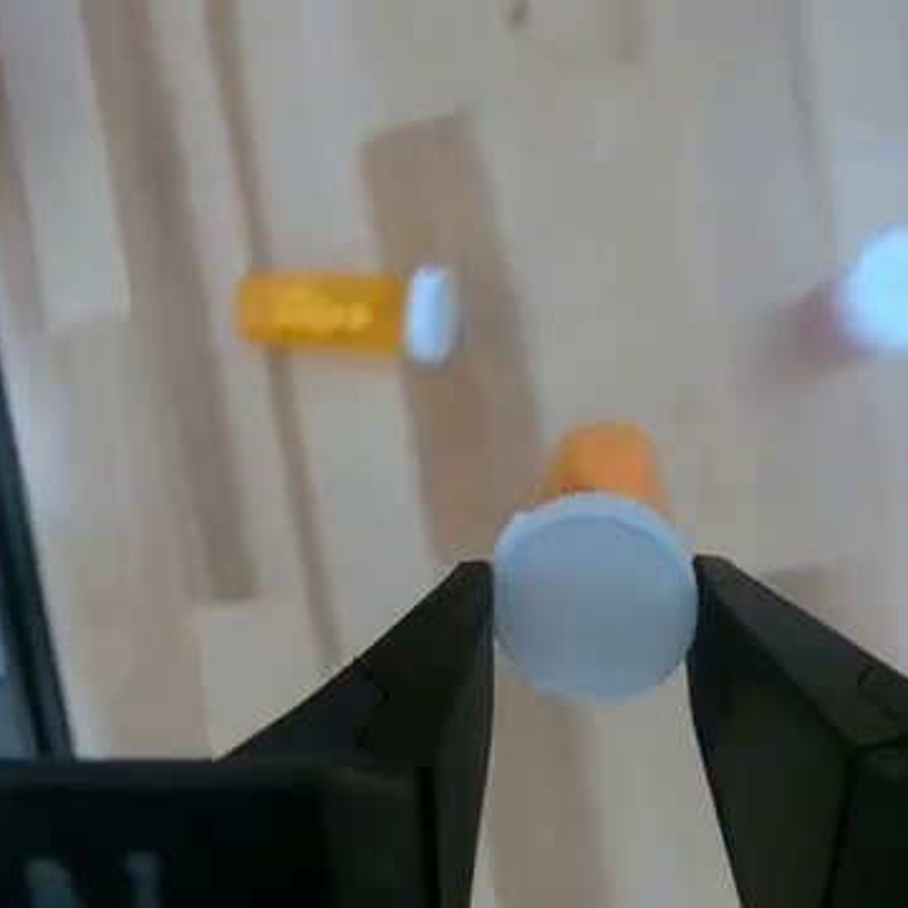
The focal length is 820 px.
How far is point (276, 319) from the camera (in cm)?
24.5
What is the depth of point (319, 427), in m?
0.261
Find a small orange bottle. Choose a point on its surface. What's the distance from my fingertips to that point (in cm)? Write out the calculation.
Where the fingertips would meet: pixel (584, 595), depth ≈ 10.9 cm
Small orange bottle: pixel (601, 467), depth ≈ 14.7 cm
Ahead = object depth − fingertip depth = 14.7 − 10.9 = 3.8 cm
Right of the fingertips ≈ 0.7 cm
Down from the fingertips ≈ -1.7 cm
Total distance = √(ahead² + right² + down²) = √(3.8² + 0.7² + (-1.7)²) = 4.2 cm
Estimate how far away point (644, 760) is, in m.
0.250
